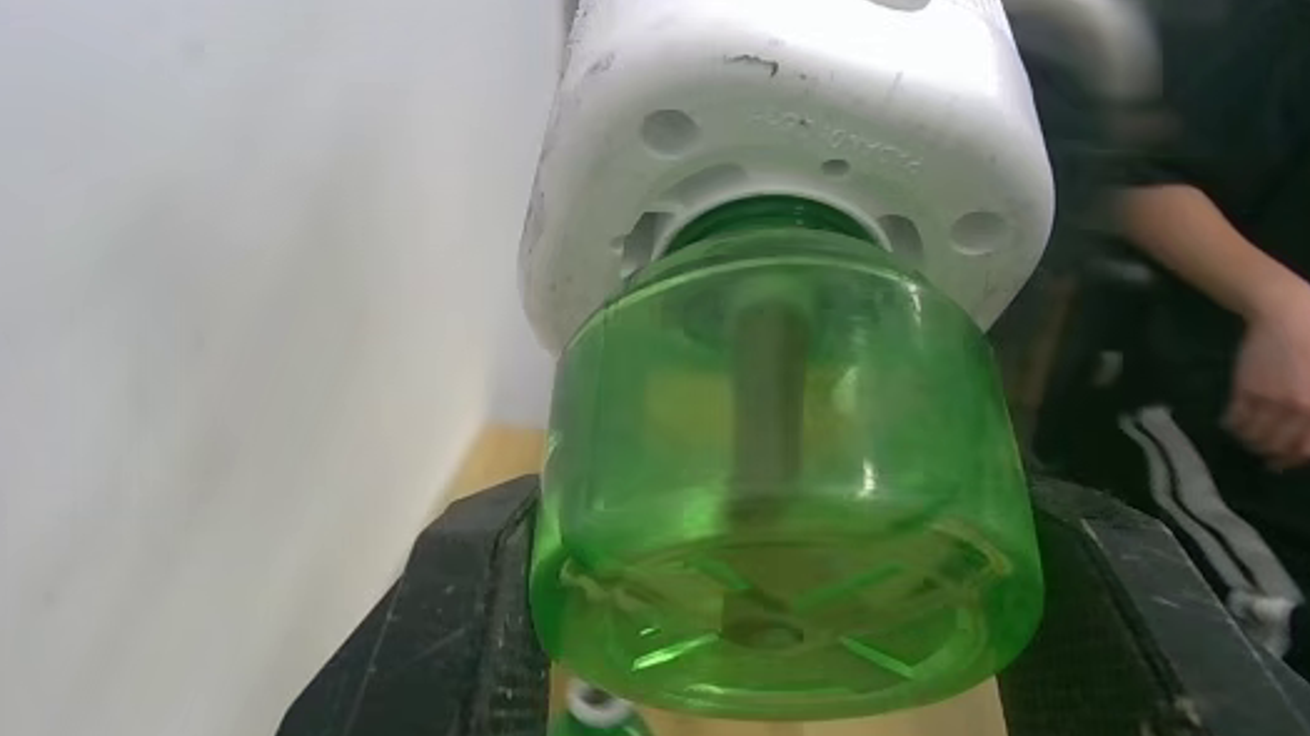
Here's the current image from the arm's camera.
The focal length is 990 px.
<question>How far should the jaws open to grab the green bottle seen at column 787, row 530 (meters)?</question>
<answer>approx. 0.038 m</answer>
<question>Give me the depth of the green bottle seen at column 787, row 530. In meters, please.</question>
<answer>approx. 0.072 m</answer>
